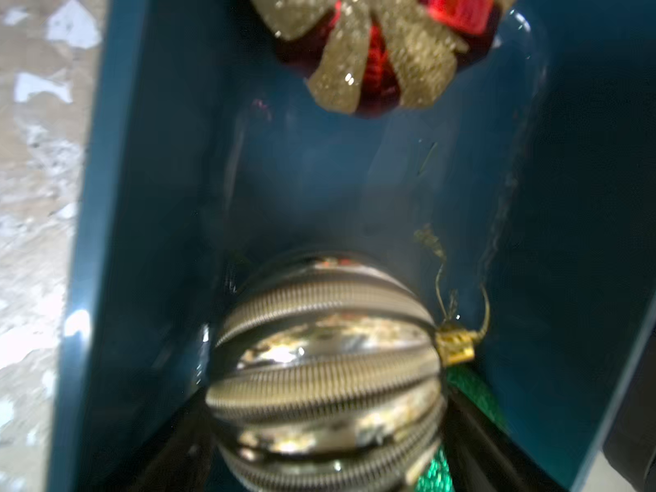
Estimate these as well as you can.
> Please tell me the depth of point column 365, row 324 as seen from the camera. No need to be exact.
Roughly 7 centimetres
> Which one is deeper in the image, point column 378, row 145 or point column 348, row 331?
Point column 378, row 145
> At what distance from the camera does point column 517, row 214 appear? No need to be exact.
Roughly 14 centimetres
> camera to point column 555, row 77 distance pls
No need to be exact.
Roughly 13 centimetres
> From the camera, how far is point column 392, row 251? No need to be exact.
Roughly 14 centimetres
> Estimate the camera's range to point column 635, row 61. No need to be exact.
Roughly 10 centimetres
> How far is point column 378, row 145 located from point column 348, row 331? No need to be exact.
Roughly 8 centimetres
